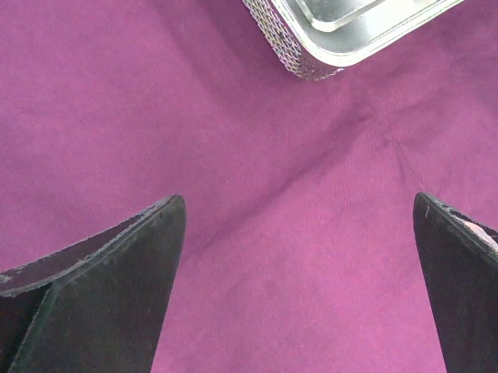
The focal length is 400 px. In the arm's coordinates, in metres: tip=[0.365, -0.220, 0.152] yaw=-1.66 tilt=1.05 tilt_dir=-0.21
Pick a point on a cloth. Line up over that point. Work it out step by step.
Cloth: at (106, 98)
Going straight down, the gripper lands at: (260, 210)
Error right in the image ≈ -0.105 m
Error up in the image ≈ 0.075 m
Image right, in the arm's axes = (cos(yaw), sin(yaw)) = (cos(-1.66), sin(-1.66)) = (-0.089, -0.996)
Image up, in the arm's axes = (-sin(yaw), cos(yaw)) = (0.996, -0.089)
Move = error right * image right + error up * image up = -0.105 * (-0.089, -0.996) + 0.075 * (0.996, -0.089) = (0.084, 0.098) m
New position = tip + move = (0.365, -0.220) + (0.084, 0.098) = (0.449, -0.122) m
Length of the move = sqrt(0.084^2 + 0.098^2) = 0.129 m
Already lined up (within 0.02 m)? 0.129 >= 0.02, so no
